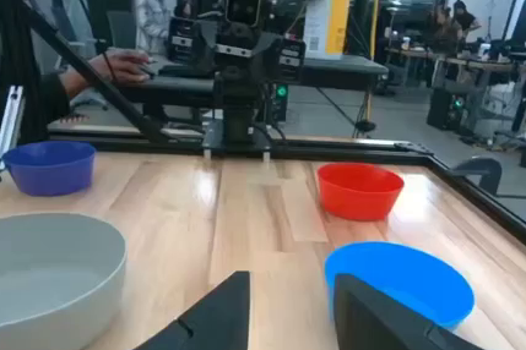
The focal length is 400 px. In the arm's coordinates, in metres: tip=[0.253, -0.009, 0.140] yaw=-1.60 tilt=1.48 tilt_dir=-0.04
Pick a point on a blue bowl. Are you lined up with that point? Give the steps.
Blue bowl: pixel (419, 282)
Where the gripper would land if it went straight down: below the picture
Offset right in the picture ≈ 0.144 m
Offset up in the picture ≈ 0.216 m
Picture right, in the arm's axes = (cos(yaw), sin(yaw)) = (cos(-1.60), sin(-1.60)) = (-0.029, -1.000)
Picture up, in the arm's axes = (-sin(yaw), cos(yaw)) = (1.000, -0.029)
Move = offset right × picture right + offset up × picture up = 0.144 × (-0.029, -1.000) + 0.216 × (1.000, -0.029) = (0.212, -0.150) m
New position = tip + move = (0.253, -0.009) + (0.212, -0.150) = (0.465, -0.159) m
Distance to move = √(0.212² + (-0.150)²) = 0.260 m
Lined up (within 0.02 m)? 0.260 ≥ 0.02, so no
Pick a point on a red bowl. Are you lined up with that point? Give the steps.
Red bowl: pixel (354, 204)
Where the gripper would land if it went straight down: below the picture
Offset right in the picture ≈ 0.118 m
Offset up in the picture ≈ 0.384 m
Picture right, in the arm's axes = (cos(yaw), sin(yaw)) = (cos(-1.60), sin(-1.60)) = (-0.029, -1.000)
Picture up, in the arm's axes = (-sin(yaw), cos(yaw)) = (1.000, -0.029)
Move = offset right × picture right + offset up × picture up = 0.118 × (-0.029, -1.000) + 0.384 × (1.000, -0.029) = (0.381, -0.129) m
New position = tip + move = (0.253, -0.009) + (0.381, -0.129) = (0.634, -0.138) m
Distance to move = √(0.381² + (-0.129)²) = 0.402 m
Lined up (within 0.02 m)? 0.402 ≥ 0.02, so no
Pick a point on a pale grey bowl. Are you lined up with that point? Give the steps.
Pale grey bowl: pixel (0, 295)
Where the gripper would land if it went straight down: below the picture
Offset right in the picture ≈ -0.222 m
Offset up in the picture ≈ 0.182 m
Picture right, in the arm's axes = (cos(yaw), sin(yaw)) = (cos(-1.60), sin(-1.60)) = (-0.029, -1.000)
Picture up, in the arm's axes = (-sin(yaw), cos(yaw)) = (1.000, -0.029)
Move = offset right × picture right + offset up × picture up = -0.222 × (-0.029, -1.000) + 0.182 × (1.000, -0.029) = (0.188, 0.217) m
New position = tip + move = (0.253, -0.009) + (0.188, 0.217) = (0.441, 0.208) m
Distance to move = √(0.188² + 0.217²) = 0.287 m
Lined up (within 0.02 m)? 0.287 ≥ 0.02, so no
